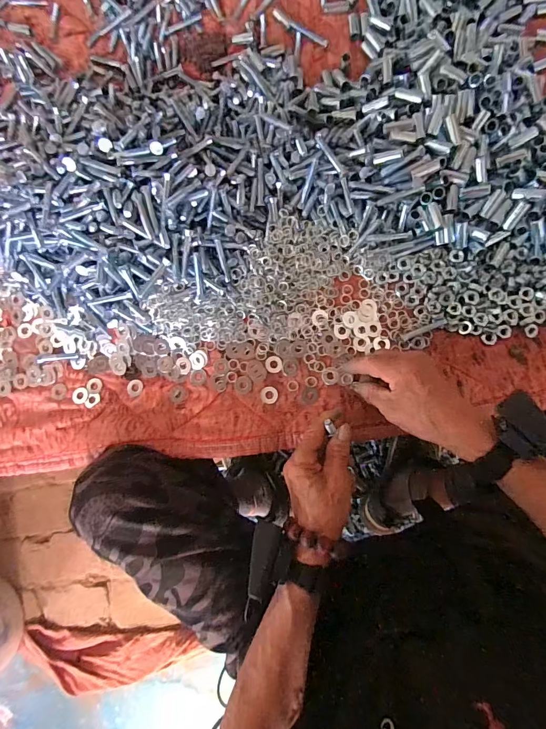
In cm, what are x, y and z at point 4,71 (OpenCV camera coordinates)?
(-37.5, -41.0, 54.8)

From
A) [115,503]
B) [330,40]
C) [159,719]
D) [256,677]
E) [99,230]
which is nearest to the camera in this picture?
[256,677]

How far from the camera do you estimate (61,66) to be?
1.789 feet

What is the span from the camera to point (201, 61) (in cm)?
52.3

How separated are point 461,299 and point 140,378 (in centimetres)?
40.4

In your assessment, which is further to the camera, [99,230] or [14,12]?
[14,12]

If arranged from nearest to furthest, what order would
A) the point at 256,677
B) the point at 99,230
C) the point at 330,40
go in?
the point at 256,677
the point at 99,230
the point at 330,40

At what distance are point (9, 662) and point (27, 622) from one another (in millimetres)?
77

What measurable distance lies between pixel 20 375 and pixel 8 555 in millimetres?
652

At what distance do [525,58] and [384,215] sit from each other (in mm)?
255

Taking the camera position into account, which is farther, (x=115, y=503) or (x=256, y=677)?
(x=115, y=503)

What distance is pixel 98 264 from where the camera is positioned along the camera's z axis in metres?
0.460

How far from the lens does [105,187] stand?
444 millimetres

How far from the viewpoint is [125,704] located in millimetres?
826

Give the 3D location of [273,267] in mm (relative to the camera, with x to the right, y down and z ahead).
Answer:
(0, -118, 477)

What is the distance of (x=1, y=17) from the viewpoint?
1.824 ft

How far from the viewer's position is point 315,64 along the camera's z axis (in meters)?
0.513

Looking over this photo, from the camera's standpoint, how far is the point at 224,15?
1.732ft

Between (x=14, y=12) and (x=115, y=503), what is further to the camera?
(x=14, y=12)

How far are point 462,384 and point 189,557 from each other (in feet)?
1.203

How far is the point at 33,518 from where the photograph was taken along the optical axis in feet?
2.977

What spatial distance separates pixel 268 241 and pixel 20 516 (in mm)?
877

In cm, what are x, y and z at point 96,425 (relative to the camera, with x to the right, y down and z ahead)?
(-22.0, 7.6, 48.8)
